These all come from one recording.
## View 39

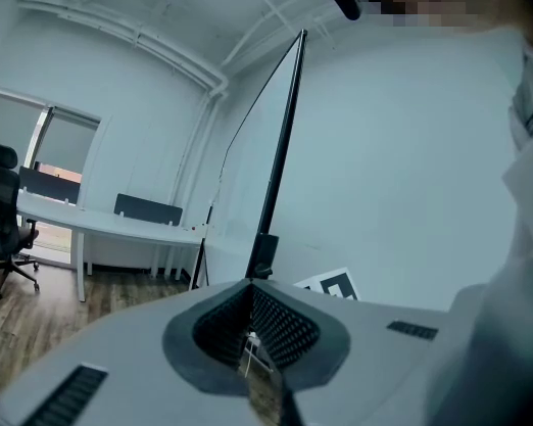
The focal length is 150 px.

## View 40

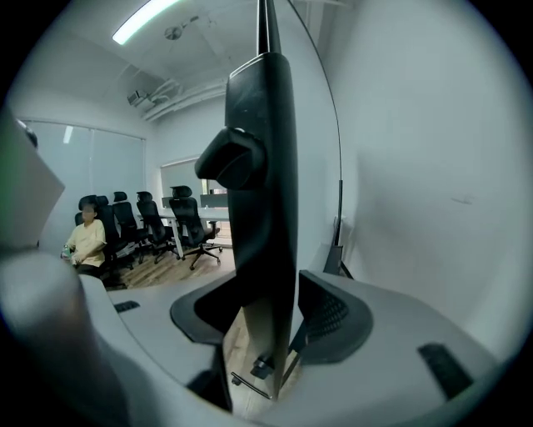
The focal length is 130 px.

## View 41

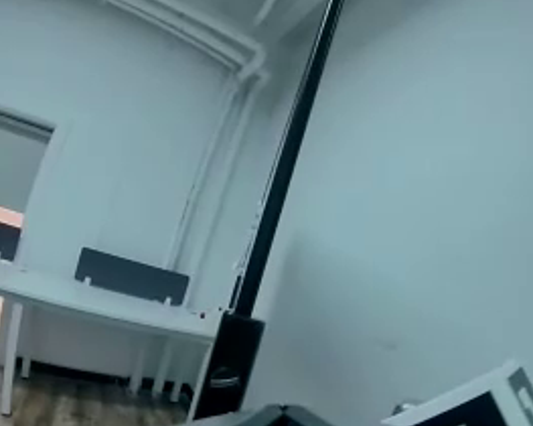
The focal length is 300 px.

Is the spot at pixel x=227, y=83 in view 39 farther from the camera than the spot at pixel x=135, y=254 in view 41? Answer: no
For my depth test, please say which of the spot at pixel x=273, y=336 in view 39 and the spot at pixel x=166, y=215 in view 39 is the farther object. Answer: spot at pixel x=166, y=215 in view 39
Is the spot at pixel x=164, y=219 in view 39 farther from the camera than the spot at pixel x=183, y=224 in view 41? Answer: no
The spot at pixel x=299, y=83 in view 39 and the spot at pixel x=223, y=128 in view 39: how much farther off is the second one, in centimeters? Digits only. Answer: 180
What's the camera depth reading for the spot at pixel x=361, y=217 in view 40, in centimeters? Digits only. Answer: 113
